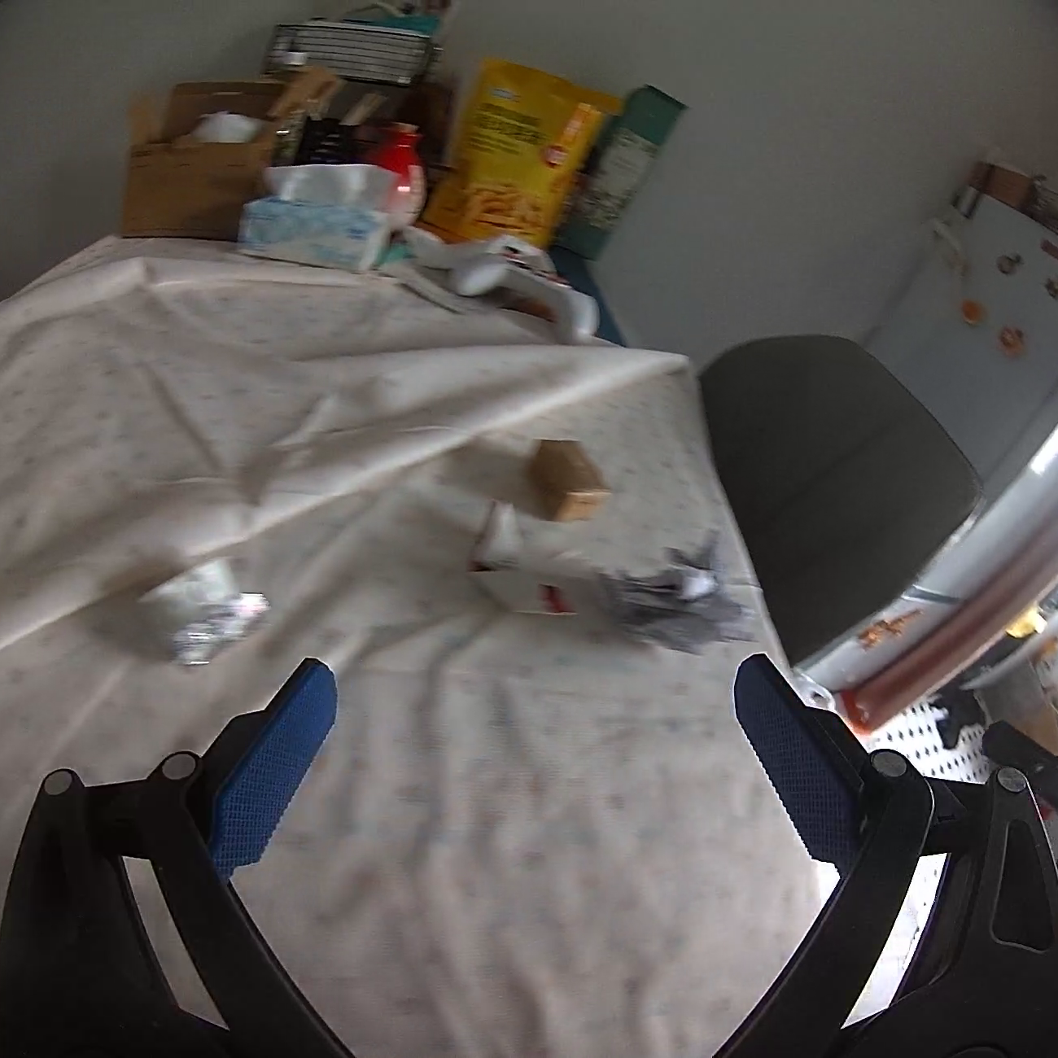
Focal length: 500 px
From the image, the width of the small brown box at (571, 487) is estimated at 3.8 cm.
Along the camera's viewing axis, the brown carton at (191, 189) is 33.5 cm out.
Seen from the camera, the small brown box at (571, 487) lies at a depth of 28.7 cm.
From the small brown box at (571, 487) to the brown carton at (191, 189) it is 49.4 cm.
